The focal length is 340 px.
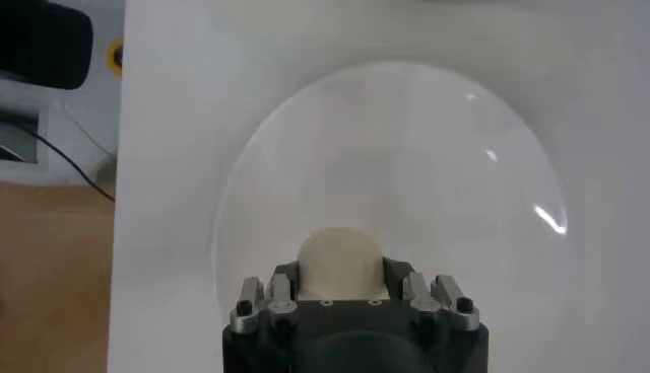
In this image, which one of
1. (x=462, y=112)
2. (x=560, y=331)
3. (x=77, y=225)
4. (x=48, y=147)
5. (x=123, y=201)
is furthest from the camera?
(x=77, y=225)

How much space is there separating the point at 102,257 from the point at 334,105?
3.391 feet

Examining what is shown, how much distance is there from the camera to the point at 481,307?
31.8 cm

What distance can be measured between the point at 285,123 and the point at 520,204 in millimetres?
230

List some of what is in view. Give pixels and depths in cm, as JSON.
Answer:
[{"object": "plate", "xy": [406, 152], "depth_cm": 30.5}, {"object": "baozi", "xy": [340, 251], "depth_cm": 22.8}]

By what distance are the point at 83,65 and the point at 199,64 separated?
65.7 centimetres

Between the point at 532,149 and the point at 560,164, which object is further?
the point at 560,164

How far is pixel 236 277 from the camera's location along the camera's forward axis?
270 millimetres

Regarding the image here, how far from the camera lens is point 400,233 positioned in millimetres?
307

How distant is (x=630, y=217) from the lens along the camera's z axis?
358mm

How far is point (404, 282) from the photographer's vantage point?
0.195 meters

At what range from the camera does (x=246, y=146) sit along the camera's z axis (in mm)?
286

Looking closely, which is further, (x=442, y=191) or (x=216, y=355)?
(x=442, y=191)

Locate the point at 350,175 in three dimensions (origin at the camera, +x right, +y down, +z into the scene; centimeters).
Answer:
(1.9, -1.3, 29.6)

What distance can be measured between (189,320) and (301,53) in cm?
24.7

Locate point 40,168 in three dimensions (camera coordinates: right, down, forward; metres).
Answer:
(-0.670, -0.050, 0.775)

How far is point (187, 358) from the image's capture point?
277 mm

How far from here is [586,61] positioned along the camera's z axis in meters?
0.348
